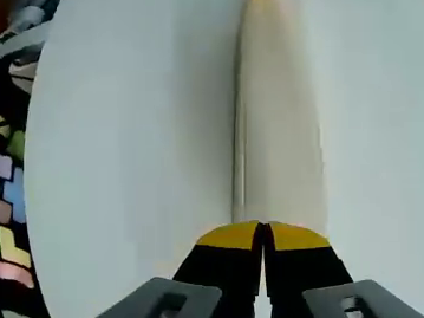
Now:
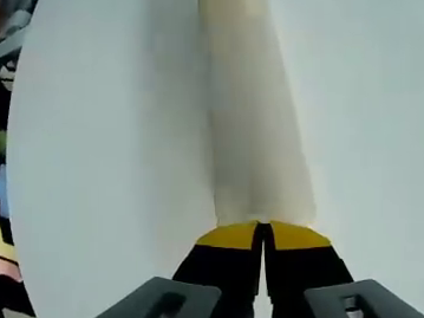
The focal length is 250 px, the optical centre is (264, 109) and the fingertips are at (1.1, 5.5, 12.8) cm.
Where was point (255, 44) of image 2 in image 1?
[294, 72]
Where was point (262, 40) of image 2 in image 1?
[300, 68]
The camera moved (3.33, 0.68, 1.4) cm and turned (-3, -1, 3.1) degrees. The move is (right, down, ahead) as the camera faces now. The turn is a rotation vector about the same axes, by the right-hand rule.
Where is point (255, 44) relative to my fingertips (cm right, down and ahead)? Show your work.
Same point in image 1: (294, 72)
Lens distortion: small
Corrected for the turn = (294, 72) rotated by (3, 1, -3.1) degrees = (296, 57)
Parallax in x = 296 − 255 = 41 px
Pixels from centre = 296 − 264 = 32 px
Depth = (focal length × move right − pixels from centre × move ahead) ÷ parallax = (250 × 3.33 − 32 × 1.4) ÷ 41 = (832.5 − 44.8) ÷ 41 = 787.7 ÷ 41 = 19.2 cm
Right of the camera = (x − centre x) × depth ÷ focal length = (255 − 264) × 19.2 ÷ 250 = -0.7 cm
Down from the camera = (y − centre y) × depth ÷ focal length = (44 − 109) × 19.2 ÷ 250 = -5.0 cm
From the fingertips = (right, down, depth) − fingertips = (-0.7, -5.0, 19.2) − (1.1, 5.5, 12.8) = (-1.8, -10.5, 6.4) cm
Between the fingers? no
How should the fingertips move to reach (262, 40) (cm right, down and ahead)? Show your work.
Same point in image 1: (300, 68)
Lens distortion: small
Corrected for the turn = (300, 68) rotated by (3, 1, -3.1) degrees = (302, 52)
Parallax in x = 302 − 262 = 40 px
Pixels from centre = 302 − 264 = 38 px
Depth = (focal length × move right − pixels from centre × move ahead) ÷ parallax = (250 × 3.33 − 38 × 1.4) ÷ 40 = (832.5 − 53.2) ÷ 40 = 779.3 ÷ 40 = 19.5 cm
Right of the camera = (x − centre x) × depth ÷ focal length = (262 − 264) × 19.5 ÷ 250 = -0.2 cm
Down from the camera = (y − centre y) × depth ÷ focal length = (40 − 109) × 19.5 ÷ 250 = -5.4 cm
From the fingertips = (right, down, depth) − fingertips = (-0.2, -5.4, 19.5) − (1.1, 5.5, 12.8) = (-1.3, -10.9, 6.7) cm
Between the fingers? no
